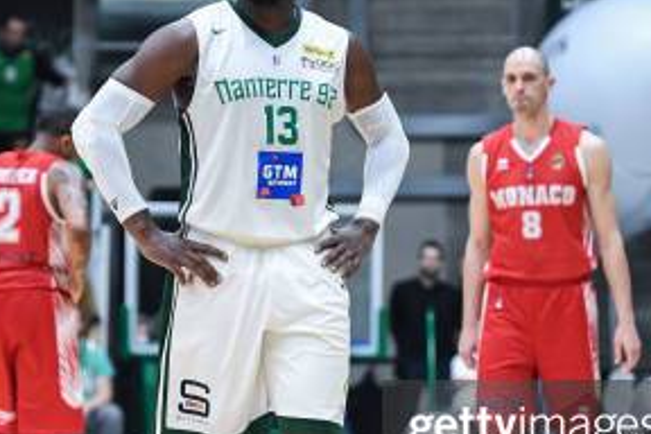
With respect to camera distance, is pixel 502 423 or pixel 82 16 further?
pixel 82 16

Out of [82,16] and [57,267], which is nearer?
[57,267]

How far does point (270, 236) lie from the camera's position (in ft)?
23.6

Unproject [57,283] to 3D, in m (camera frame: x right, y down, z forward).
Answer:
(-1.13, 0.28, 10.63)

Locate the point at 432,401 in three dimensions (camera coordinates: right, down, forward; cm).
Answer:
(82, 140, 1921)

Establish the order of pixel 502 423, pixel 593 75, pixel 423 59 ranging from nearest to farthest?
pixel 502 423 → pixel 593 75 → pixel 423 59

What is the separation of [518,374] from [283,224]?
3.23 metres

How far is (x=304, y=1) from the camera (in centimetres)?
2085

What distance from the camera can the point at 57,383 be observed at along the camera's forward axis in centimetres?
1050

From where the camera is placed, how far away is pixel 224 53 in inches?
286

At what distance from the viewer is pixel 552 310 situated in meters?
10.2

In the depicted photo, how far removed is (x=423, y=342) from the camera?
1899 centimetres

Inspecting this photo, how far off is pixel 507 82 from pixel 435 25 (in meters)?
12.2

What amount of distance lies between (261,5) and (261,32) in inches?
3.3

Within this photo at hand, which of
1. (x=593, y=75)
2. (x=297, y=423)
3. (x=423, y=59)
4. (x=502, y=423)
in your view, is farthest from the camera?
(x=423, y=59)

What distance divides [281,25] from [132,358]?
42.2ft

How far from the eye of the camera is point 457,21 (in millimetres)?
22493

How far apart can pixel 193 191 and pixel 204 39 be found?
1.43 ft

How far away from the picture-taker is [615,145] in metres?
17.6

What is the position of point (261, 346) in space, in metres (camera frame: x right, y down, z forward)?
(-0.18, 0.37, 7.22)

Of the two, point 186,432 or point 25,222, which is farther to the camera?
point 25,222

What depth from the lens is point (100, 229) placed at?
818 inches

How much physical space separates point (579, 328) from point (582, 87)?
7626 millimetres
